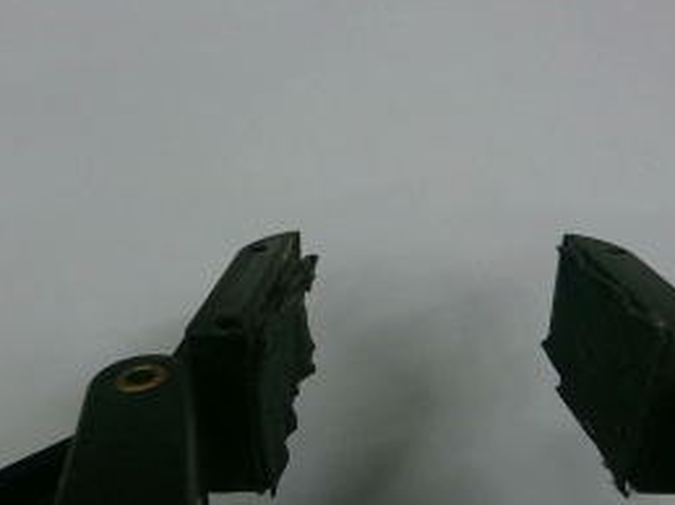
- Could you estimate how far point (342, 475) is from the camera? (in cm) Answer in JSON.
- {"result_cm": 12.3}
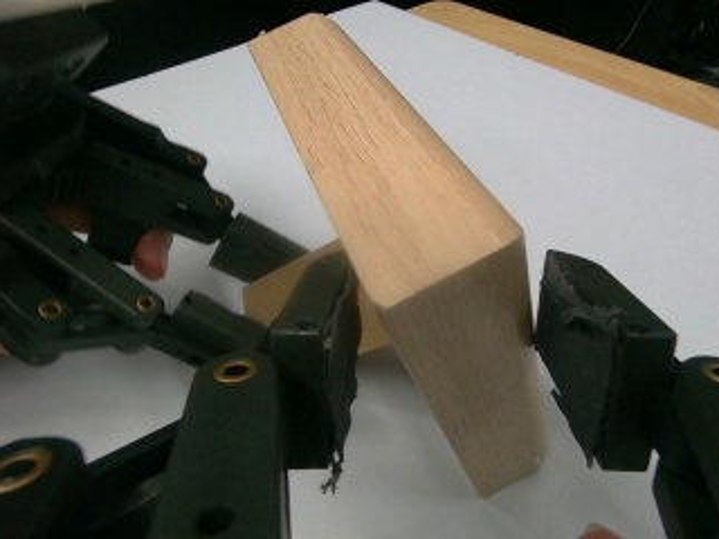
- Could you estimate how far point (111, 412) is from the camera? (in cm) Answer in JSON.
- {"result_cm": 20.8}
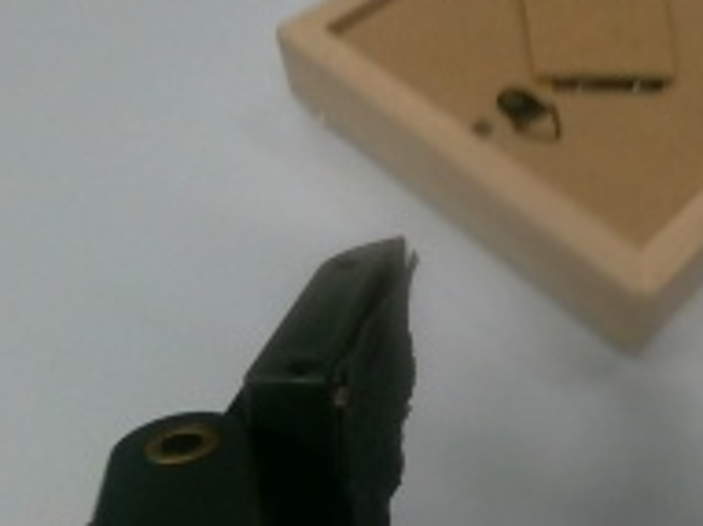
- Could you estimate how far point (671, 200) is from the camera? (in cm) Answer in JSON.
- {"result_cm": 16.8}
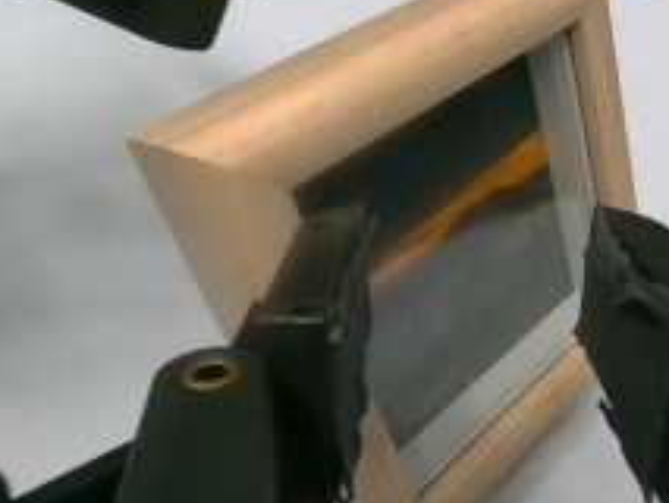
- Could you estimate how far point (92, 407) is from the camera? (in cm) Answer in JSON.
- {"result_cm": 22.4}
